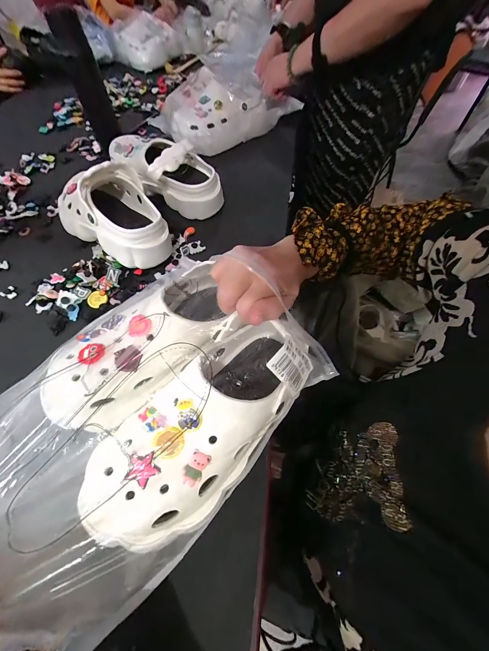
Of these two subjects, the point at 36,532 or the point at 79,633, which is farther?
the point at 79,633

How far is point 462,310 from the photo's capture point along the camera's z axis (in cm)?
24.9

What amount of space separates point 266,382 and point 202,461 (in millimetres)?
86

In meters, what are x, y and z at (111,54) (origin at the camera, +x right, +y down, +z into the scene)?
(-0.535, -1.092, 1.029)

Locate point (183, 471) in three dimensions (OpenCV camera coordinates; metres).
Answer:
(-0.051, 0.123, 0.215)

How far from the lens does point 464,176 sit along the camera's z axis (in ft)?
6.722

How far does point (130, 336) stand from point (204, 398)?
0.342ft

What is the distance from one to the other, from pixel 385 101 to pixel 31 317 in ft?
2.980

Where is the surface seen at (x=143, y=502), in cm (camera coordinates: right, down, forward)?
(-8.1, 14.2, 20.5)

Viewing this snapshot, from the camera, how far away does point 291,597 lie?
40.3 cm

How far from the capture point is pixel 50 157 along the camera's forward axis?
660 millimetres

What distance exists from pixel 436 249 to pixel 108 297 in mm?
451

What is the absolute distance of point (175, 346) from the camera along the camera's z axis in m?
0.218

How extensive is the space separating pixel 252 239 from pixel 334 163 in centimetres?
35.1

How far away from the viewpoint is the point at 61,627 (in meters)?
0.208

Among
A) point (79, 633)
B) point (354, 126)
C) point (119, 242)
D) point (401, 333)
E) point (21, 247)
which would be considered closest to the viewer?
point (79, 633)

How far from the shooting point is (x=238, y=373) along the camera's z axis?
225mm

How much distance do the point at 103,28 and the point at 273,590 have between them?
1901mm

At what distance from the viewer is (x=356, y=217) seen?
0.316 meters

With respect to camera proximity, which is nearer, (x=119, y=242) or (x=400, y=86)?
(x=119, y=242)

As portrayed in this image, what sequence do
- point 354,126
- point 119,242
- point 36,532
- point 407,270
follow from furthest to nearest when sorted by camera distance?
point 354,126
point 119,242
point 407,270
point 36,532

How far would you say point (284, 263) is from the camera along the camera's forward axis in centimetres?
26.5
